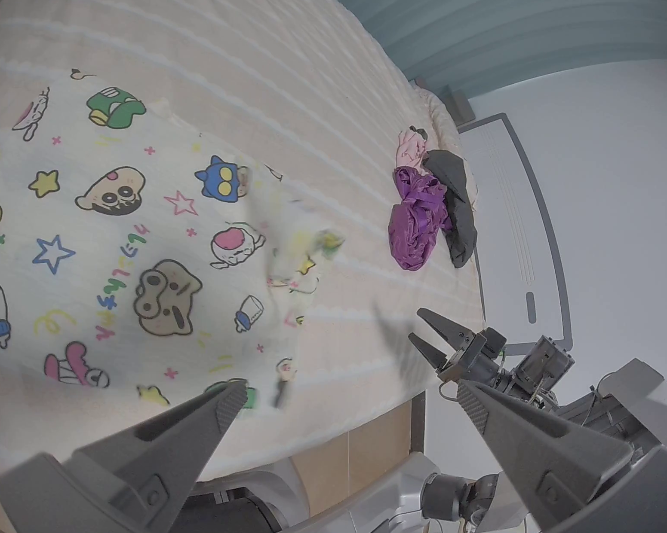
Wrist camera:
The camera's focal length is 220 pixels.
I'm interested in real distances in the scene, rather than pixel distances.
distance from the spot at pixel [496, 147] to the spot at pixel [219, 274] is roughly 162.2 centimeters
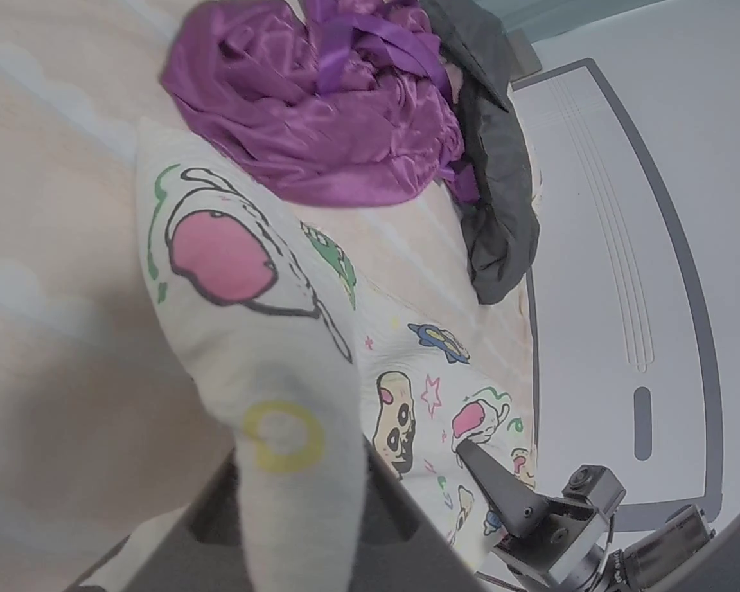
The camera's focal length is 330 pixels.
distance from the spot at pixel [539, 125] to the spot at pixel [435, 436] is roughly 125.3 centimeters
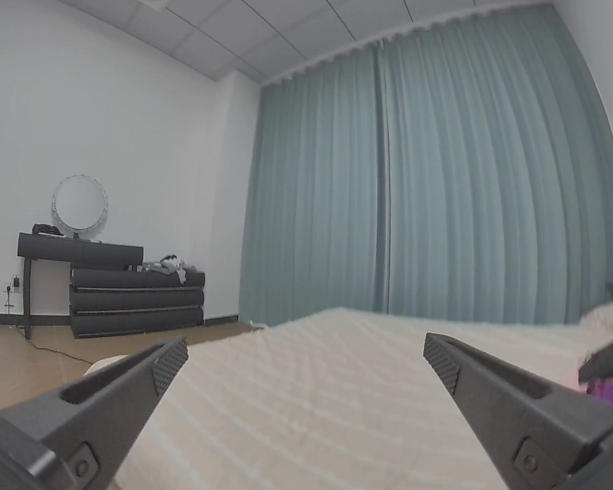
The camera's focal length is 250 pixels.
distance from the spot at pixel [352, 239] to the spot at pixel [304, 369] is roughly 137.1 centimeters
